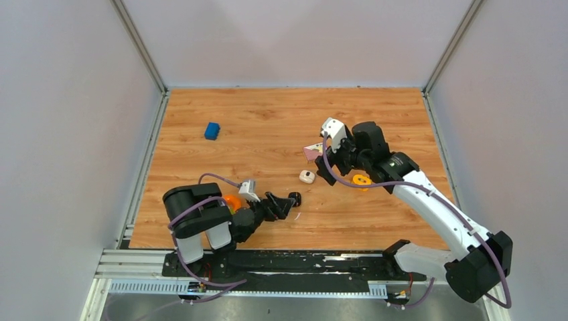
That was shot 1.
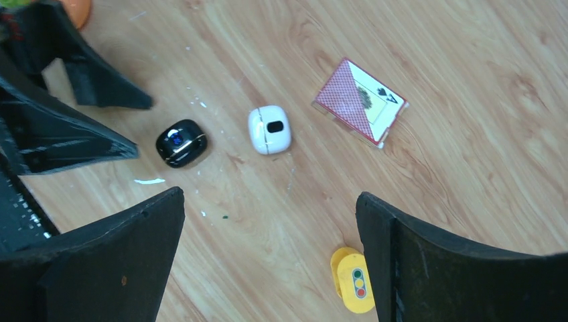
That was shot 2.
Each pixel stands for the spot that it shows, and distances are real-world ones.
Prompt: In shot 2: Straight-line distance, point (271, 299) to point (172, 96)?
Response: 26.0 centimeters

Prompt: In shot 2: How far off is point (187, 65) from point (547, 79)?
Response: 45.5 centimeters

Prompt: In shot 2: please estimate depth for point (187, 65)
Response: 33.6 centimeters

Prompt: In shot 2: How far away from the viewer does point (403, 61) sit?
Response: 35.5 centimeters

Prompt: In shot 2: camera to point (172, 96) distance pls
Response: 33.3 centimeters

